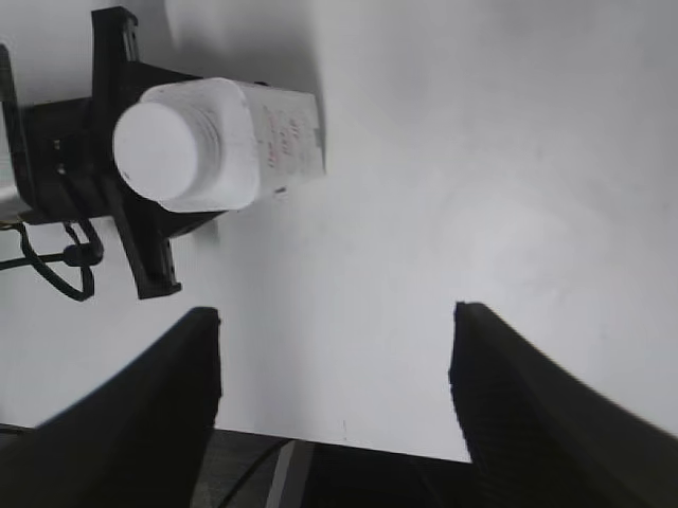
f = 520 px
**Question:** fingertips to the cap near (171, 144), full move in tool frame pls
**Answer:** Left by 2.5 inches; up by 0.8 inches; forward by 4.1 inches.

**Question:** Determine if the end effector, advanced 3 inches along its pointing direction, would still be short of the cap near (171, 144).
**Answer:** Yep.

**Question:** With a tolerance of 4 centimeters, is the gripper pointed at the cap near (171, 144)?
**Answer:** Nope.

